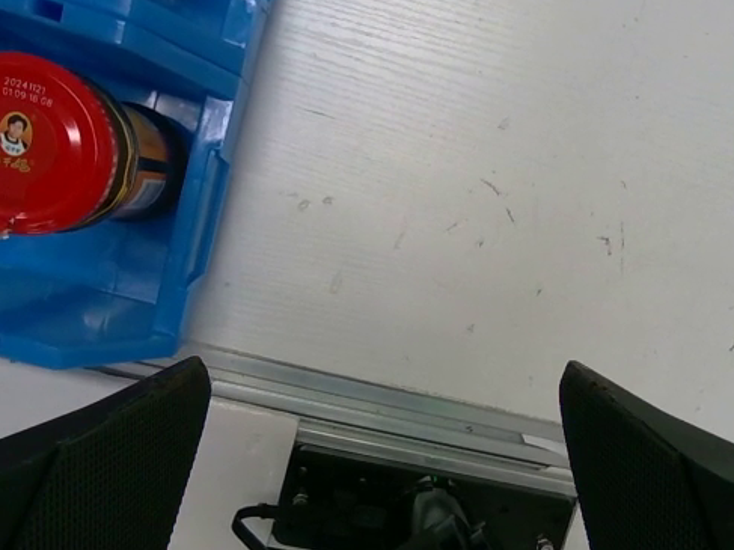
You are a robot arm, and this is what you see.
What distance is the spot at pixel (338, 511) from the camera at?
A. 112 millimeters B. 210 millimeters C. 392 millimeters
C. 392 millimeters

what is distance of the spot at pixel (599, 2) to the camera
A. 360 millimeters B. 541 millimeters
A. 360 millimeters

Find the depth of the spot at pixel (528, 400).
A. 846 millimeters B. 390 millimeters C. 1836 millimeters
B. 390 millimeters

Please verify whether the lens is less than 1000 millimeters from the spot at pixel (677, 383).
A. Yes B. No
A. Yes

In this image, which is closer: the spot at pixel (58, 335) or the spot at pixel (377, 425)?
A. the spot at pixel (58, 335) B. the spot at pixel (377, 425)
A. the spot at pixel (58, 335)

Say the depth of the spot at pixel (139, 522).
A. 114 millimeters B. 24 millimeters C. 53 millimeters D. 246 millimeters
A. 114 millimeters

